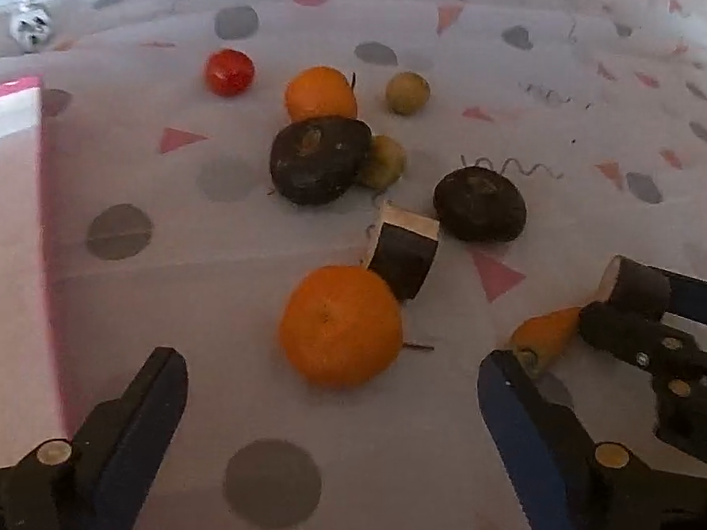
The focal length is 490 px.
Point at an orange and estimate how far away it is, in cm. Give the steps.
Pixel: (342, 319)
Endpoints: (279, 326), (402, 326)
Size in the image = 402 − 279 = 123 px
Physical size ≈ 4.0 cm
Distance from the camera = focal length × physical size ÷ size in the image = 490 × 4.0 ÷ 123 = 15.9 cm
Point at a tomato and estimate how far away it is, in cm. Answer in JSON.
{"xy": [227, 72], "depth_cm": 26.0}
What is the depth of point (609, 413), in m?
0.163
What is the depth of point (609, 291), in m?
0.178
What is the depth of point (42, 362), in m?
0.149
